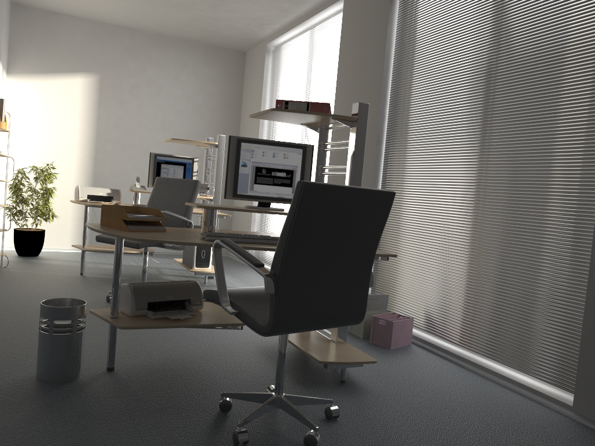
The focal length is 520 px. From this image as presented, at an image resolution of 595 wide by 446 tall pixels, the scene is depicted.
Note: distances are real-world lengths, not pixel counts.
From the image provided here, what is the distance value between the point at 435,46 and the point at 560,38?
1.10 metres

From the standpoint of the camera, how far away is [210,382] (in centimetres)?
263

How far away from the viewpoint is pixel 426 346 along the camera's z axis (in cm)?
359

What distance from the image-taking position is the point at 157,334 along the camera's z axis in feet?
11.1

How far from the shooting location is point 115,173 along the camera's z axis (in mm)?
6863

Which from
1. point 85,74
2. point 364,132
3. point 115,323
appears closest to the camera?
point 115,323

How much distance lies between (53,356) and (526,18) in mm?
3206

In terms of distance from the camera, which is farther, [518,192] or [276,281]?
[518,192]

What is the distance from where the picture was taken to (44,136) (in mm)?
6466

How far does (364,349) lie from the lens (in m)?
3.45

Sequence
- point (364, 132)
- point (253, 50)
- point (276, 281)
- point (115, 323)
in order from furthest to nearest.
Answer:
1. point (253, 50)
2. point (364, 132)
3. point (115, 323)
4. point (276, 281)

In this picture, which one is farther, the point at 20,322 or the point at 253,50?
the point at 253,50

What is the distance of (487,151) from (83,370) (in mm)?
2705

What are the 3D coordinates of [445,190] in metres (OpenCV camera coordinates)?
(1.05, -0.23, 3.64)

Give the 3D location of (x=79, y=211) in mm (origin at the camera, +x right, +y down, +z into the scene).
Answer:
(-2843, -148, 6714)

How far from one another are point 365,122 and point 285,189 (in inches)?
24.4

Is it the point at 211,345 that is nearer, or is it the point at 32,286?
the point at 211,345

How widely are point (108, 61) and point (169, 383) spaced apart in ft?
17.6

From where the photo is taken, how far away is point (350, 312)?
6.99 feet

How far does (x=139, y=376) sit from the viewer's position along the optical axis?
2638mm

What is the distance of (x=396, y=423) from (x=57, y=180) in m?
5.69

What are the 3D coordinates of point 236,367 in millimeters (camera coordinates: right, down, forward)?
(-340, 812, 2887)

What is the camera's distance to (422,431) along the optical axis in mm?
2286
